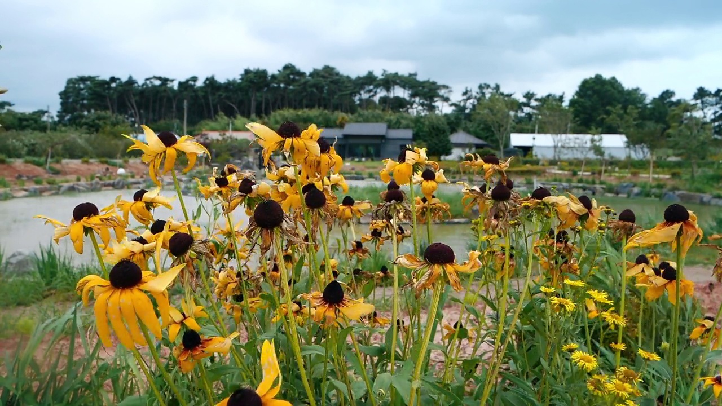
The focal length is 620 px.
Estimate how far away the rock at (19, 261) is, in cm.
364.5
